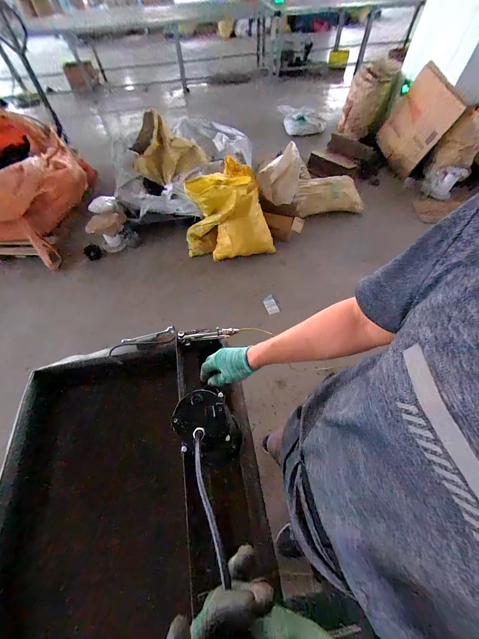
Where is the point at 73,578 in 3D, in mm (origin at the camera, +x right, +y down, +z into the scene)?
(-407, 635, 598)

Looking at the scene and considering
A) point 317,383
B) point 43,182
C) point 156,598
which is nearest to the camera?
point 156,598

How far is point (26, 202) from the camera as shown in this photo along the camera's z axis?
167.3 centimetres

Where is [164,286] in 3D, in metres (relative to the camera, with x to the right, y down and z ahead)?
(-0.620, -0.270, 2.009)

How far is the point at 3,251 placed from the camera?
168.0 cm

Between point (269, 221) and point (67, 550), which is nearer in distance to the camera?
point (67, 550)

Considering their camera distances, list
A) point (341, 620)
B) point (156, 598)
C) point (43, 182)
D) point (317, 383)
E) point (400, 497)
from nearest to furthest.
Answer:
point (400, 497), point (341, 620), point (156, 598), point (317, 383), point (43, 182)

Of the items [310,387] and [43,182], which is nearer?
[310,387]

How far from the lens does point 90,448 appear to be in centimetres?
76.6

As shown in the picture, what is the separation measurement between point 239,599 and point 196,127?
2.492 m

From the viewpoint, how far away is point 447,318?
19.9 centimetres

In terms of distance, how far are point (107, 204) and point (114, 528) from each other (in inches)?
77.39

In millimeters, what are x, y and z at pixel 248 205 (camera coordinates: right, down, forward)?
(58, -765, 1639)

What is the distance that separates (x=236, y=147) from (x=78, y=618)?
2404 millimetres

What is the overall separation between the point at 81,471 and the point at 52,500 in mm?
87

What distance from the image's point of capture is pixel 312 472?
344mm

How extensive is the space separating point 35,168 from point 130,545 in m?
2.294

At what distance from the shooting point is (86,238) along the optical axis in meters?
1.892

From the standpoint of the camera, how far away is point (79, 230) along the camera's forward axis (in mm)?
1869

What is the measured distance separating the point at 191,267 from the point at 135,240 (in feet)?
1.643

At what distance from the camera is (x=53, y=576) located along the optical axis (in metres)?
0.586

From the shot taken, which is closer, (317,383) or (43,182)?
(317,383)

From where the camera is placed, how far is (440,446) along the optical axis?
7.10 inches
